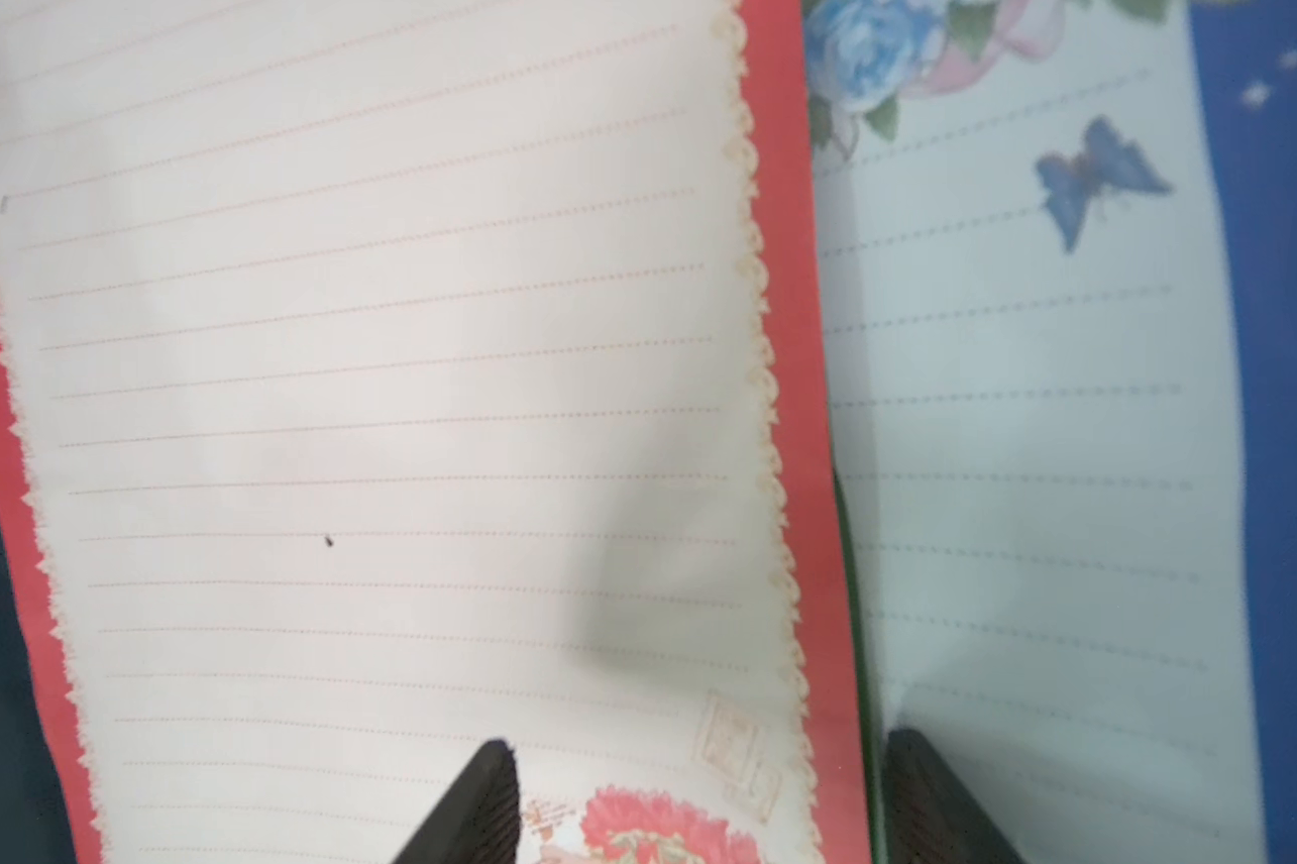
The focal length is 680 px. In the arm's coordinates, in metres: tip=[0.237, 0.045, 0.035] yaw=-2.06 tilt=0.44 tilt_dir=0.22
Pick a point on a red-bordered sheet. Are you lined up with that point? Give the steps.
Red-bordered sheet: pixel (360, 321)
Spot straight below the gripper: (713, 737)
Offset right in the picture ~ -0.058 m
Offset up in the picture ~ 0.058 m
Picture right, in the arm's axes = (cos(yaw), sin(yaw)) = (cos(-2.06), sin(-2.06)) = (-0.470, -0.883)
Picture up, in the arm's axes = (-sin(yaw), cos(yaw)) = (0.883, -0.470)
Move = offset right * picture right + offset up * picture up = -0.058 * (-0.470, -0.883) + 0.058 * (0.883, -0.470) = (0.078, 0.024) m
Target = tip + move = (0.237, 0.045) + (0.078, 0.024) = (0.315, 0.069) m
Length of the move = sqrt(0.078**2 + 0.024**2) = 0.082 m
Lined up (within 0.02 m)? 0.082 >= 0.02, so no
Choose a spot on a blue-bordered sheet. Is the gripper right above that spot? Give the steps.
Blue-bordered sheet: pixel (1046, 424)
Spot straight below the gripper: (713, 737)
Offset right in the picture ~ 0.040 m
Offset up in the picture ~ 0.050 m
Picture right, in the arm's axes = (cos(yaw), sin(yaw)) = (cos(-2.06), sin(-2.06)) = (-0.470, -0.883)
Picture up, in the arm's axes = (-sin(yaw), cos(yaw)) = (0.883, -0.470)
Move = offset right * picture right + offset up * picture up = 0.040 * (-0.470, -0.883) + 0.050 * (0.883, -0.470) = (0.025, -0.059) m
Target = tip + move = (0.237, 0.045) + (0.025, -0.059) = (0.262, -0.014) m
Length of the move = sqrt(0.025**2 + (-0.059)**2) = 0.064 m
Lined up (within 0.02 m)? 0.064 >= 0.02, so no
